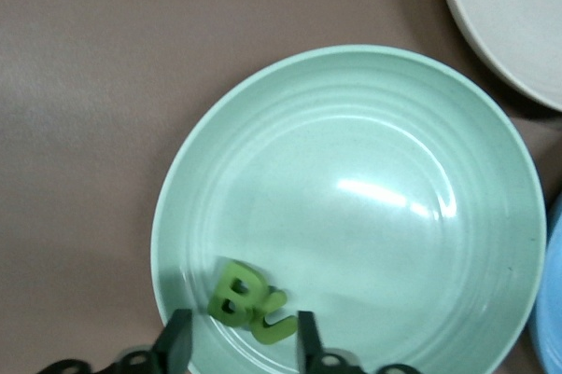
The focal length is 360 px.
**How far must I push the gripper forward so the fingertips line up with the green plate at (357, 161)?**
3.7 cm

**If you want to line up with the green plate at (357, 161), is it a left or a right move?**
Right

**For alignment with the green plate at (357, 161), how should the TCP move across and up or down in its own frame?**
Right 5.9 cm, then up 8.2 cm

